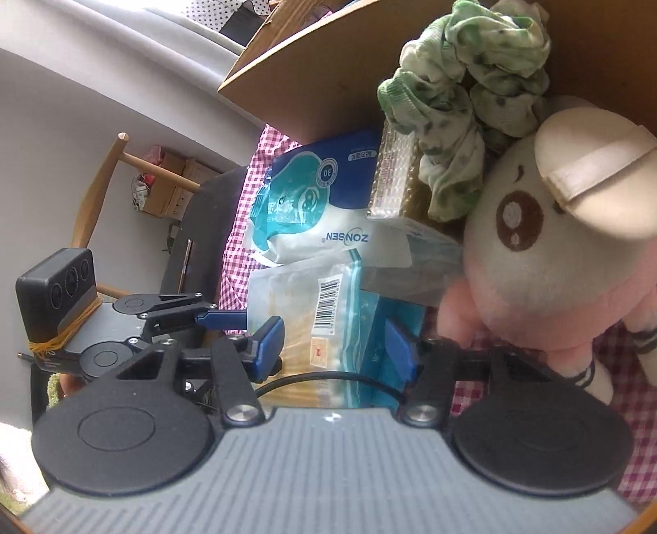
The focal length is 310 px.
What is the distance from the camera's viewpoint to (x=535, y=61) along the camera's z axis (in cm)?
7.4

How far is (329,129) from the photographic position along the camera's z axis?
0.261m

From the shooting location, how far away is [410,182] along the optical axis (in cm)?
12.9

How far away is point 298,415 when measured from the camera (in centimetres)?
6.4

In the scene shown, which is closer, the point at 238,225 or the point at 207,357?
the point at 207,357

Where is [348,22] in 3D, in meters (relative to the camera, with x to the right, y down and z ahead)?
(0.008, -0.117, 0.121)

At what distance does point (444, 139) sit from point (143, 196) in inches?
60.05

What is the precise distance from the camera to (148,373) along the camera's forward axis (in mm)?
81

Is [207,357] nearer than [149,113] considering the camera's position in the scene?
Yes

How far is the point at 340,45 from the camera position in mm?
141

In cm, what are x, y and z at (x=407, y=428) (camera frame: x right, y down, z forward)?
(1.7, 3.8, 5.9)

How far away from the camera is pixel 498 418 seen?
0.055m

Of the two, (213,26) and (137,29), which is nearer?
(137,29)

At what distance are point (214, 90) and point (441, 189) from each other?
1259 mm

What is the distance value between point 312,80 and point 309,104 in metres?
0.037

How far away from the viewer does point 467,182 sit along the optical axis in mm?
116

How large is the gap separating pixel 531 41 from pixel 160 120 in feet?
4.328
